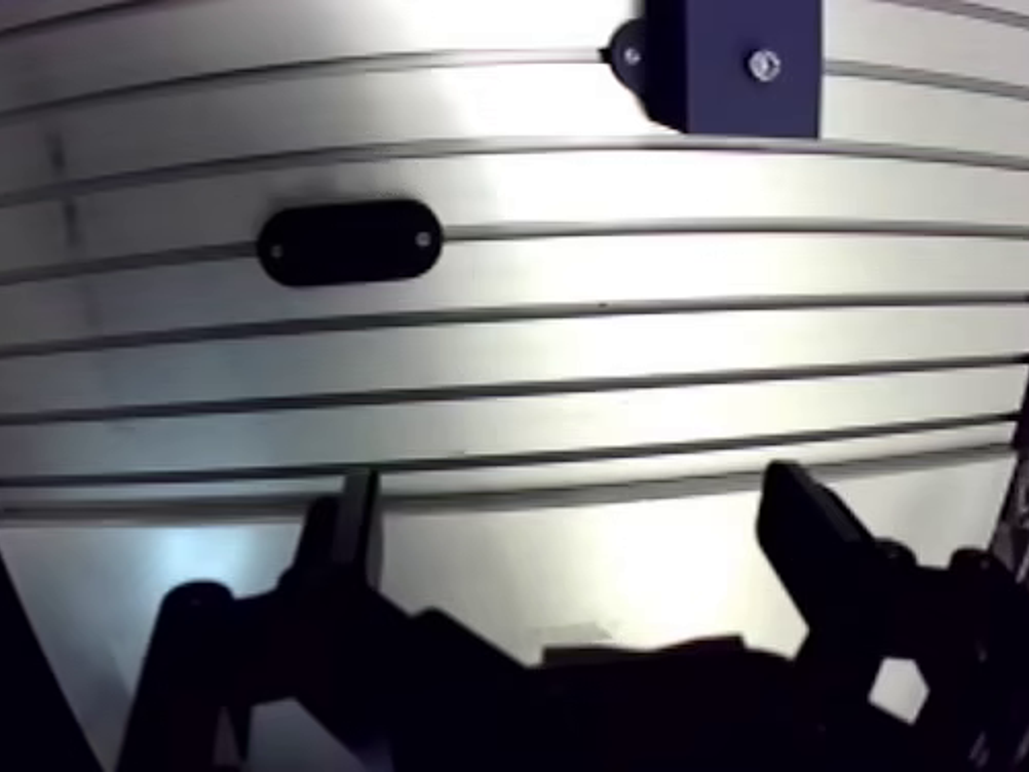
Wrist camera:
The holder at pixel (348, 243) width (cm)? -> 4.6
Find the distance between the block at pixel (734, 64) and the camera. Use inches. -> 13.1
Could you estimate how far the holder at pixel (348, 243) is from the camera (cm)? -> 42.5
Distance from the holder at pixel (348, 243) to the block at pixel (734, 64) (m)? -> 0.224
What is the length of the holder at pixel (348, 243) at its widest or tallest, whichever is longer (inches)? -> 4.1
